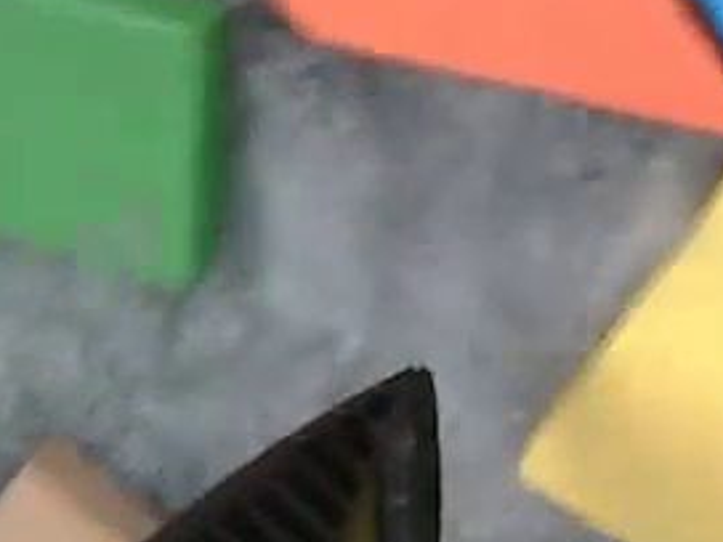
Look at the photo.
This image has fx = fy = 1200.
Measured from the camera, point 604,447 is 14.6 centimetres away.
Measured from the camera, the green square at 51,102 is 13.9 centimetres away.
From where the picture was taken, point 594,245 is about 13.9 centimetres away.
